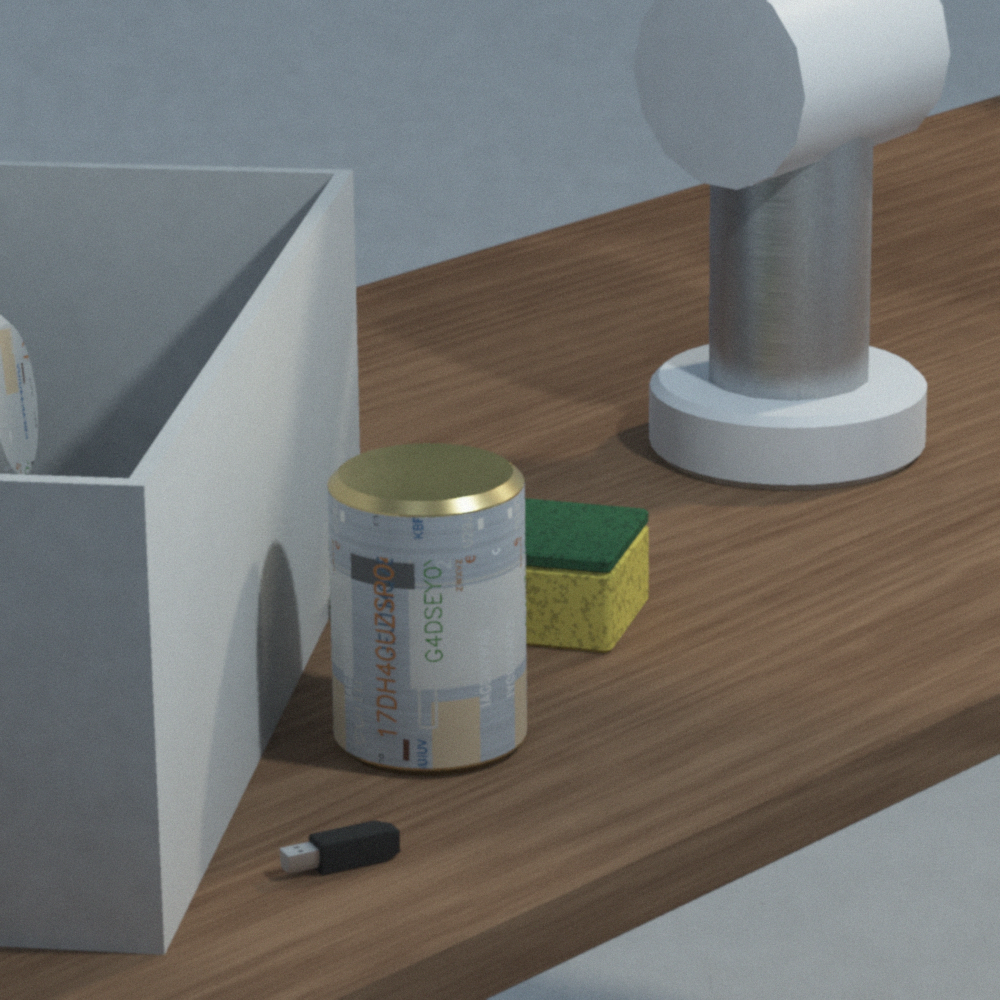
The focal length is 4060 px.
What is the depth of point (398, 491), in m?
1.501
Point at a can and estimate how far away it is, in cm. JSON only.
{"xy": [428, 608], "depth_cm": 150.0}
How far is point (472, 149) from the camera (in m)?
5.249
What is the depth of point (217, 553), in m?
1.452
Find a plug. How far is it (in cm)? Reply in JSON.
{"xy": [343, 848], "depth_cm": 144.5}
